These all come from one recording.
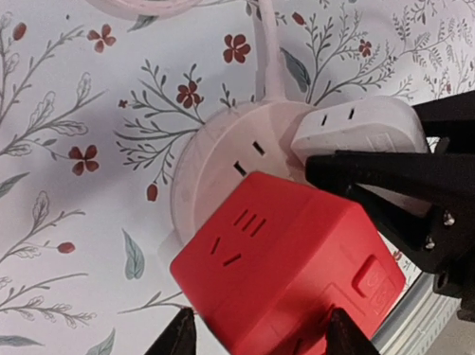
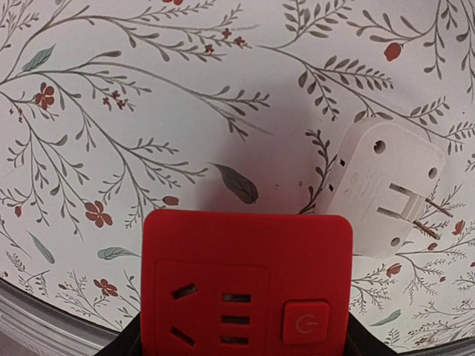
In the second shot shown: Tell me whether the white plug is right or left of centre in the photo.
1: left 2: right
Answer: 2
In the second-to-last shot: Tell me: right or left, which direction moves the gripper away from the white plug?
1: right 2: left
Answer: 2
